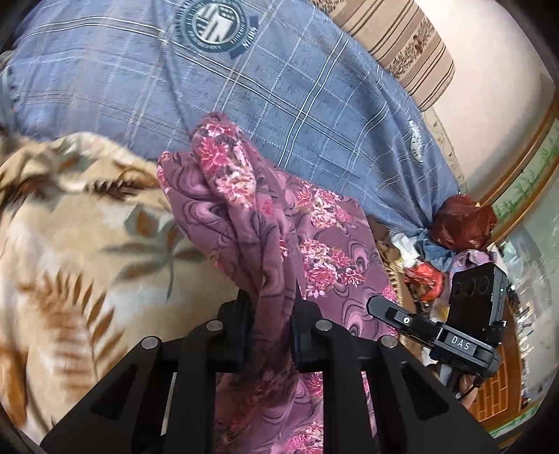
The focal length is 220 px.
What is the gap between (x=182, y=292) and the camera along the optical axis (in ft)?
0.83

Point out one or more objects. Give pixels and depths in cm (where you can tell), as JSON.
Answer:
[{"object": "striped bolster", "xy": [401, 38]}, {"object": "blue plaid pillow", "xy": [244, 80], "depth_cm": 30.9}]

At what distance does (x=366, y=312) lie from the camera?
15.4 centimetres

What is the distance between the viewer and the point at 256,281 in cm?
9.8

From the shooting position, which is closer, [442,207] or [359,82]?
[359,82]

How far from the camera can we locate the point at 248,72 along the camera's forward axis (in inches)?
11.90

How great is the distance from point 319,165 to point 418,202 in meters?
0.43

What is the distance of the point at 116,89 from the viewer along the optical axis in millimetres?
236

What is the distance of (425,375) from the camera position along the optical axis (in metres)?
0.04

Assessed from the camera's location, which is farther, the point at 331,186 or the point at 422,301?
the point at 422,301

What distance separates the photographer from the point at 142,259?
0.25 meters

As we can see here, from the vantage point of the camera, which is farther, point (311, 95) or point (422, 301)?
point (422, 301)

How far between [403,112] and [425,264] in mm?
492

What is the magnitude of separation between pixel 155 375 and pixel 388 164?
57.9 cm

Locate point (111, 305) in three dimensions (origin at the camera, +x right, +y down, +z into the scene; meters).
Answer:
(-0.186, 0.090, 0.190)

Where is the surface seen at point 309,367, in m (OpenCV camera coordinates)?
(0.014, 0.048, 0.062)

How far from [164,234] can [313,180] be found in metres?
0.32

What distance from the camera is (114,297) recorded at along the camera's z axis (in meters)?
0.20
